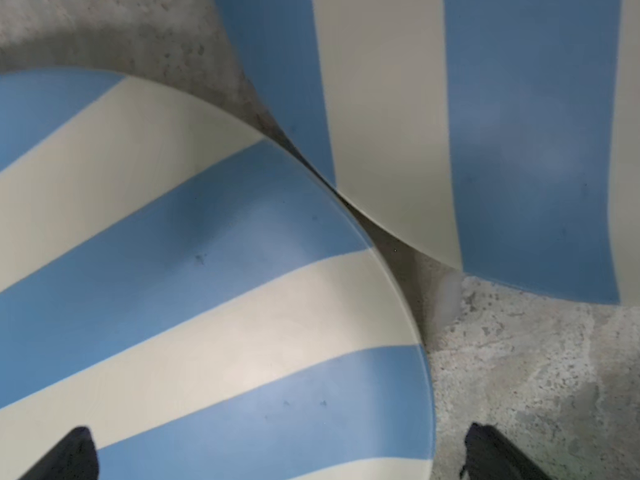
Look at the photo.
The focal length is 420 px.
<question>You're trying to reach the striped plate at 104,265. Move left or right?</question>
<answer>Left.</answer>
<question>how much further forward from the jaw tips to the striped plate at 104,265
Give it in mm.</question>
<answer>51 millimeters.</answer>
